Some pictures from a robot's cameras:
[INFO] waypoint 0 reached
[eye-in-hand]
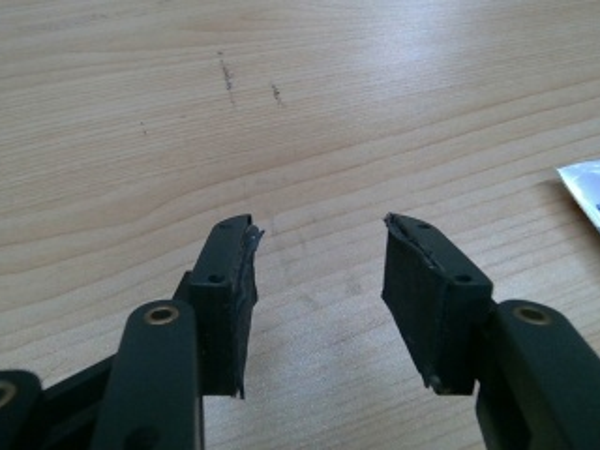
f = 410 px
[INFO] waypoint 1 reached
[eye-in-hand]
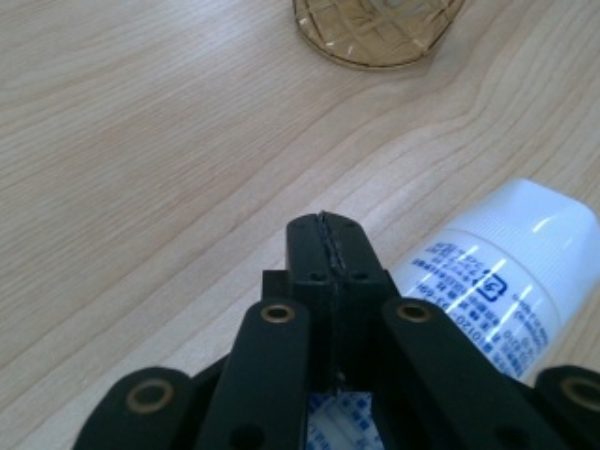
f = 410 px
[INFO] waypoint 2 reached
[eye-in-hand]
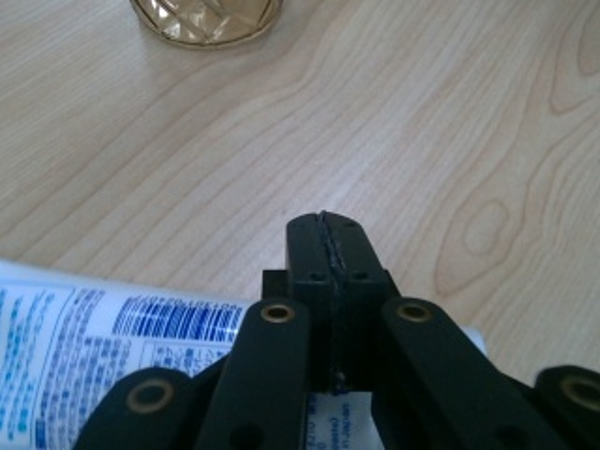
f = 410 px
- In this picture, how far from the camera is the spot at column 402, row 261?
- 0.142 m
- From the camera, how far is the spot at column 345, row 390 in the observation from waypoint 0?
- 0.130 m
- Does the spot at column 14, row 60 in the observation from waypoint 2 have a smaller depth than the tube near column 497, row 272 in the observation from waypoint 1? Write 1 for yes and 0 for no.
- 0
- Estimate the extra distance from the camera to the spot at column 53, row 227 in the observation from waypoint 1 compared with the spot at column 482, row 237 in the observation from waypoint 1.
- 0.033 m
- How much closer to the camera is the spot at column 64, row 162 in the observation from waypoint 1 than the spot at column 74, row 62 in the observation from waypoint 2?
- 0.024 m
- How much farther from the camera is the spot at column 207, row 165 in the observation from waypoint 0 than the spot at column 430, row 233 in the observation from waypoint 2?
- 0.027 m
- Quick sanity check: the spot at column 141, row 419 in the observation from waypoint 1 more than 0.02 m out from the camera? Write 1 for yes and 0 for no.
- 1
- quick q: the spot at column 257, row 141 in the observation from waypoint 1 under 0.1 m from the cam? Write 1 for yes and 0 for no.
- 0
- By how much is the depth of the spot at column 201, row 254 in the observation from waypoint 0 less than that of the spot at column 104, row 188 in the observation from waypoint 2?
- 0.063 m
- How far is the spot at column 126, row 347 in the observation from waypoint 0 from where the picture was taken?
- 0.060 m
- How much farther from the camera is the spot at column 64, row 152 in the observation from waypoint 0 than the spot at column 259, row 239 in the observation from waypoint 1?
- 0.038 m
